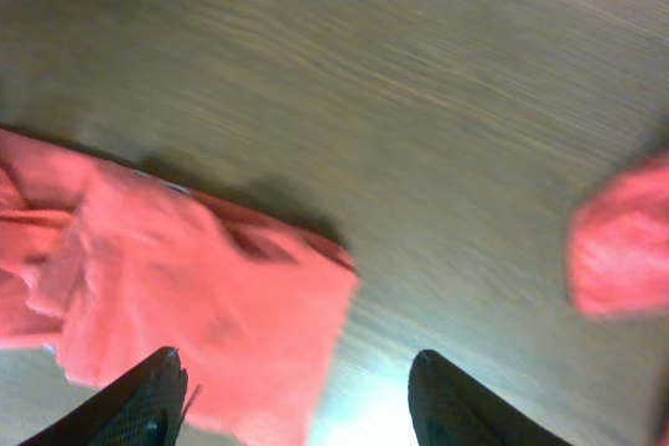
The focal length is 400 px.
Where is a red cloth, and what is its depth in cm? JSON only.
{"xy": [88, 260], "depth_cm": 25.9}
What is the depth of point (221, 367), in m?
0.269
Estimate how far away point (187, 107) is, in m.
0.283
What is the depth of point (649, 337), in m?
0.286
